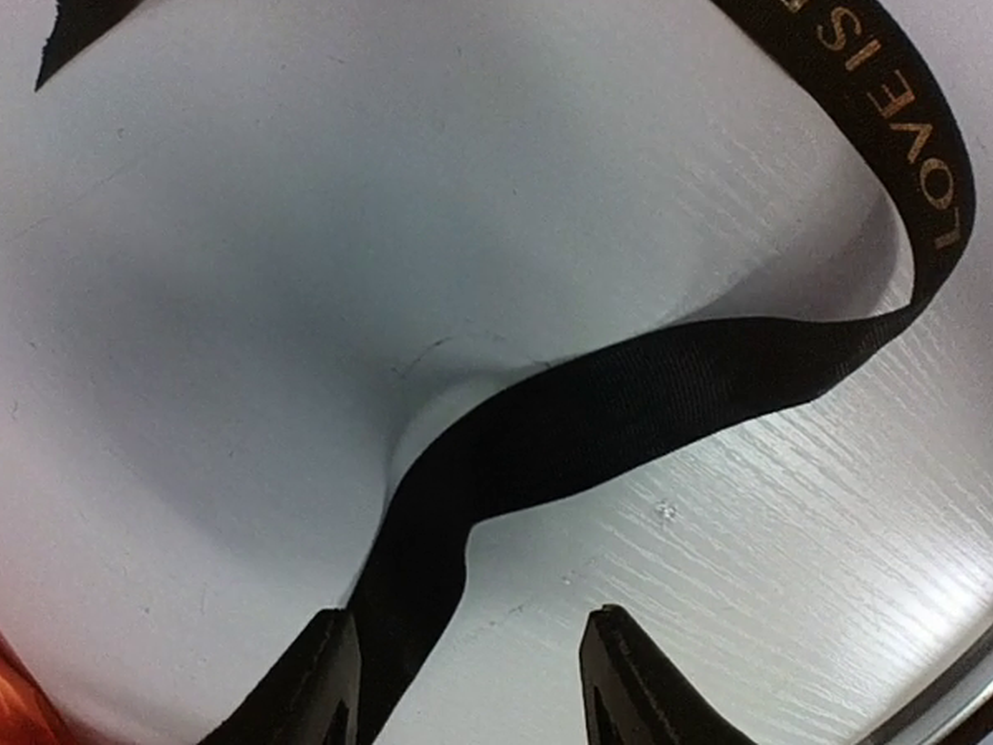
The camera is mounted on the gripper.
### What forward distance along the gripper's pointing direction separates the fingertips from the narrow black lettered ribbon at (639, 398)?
That'd be 1.3 in.

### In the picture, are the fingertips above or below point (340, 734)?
In the picture, the fingertips are above point (340, 734).

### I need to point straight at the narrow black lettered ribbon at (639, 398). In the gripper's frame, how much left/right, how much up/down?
The sideways and vertical offset from the gripper's axis to the narrow black lettered ribbon at (639, 398) is 1.3 in to the right and 1.1 in up.

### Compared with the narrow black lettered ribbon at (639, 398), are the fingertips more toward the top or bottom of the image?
The fingertips are nearer the bottom of the image than the narrow black lettered ribbon at (639, 398).

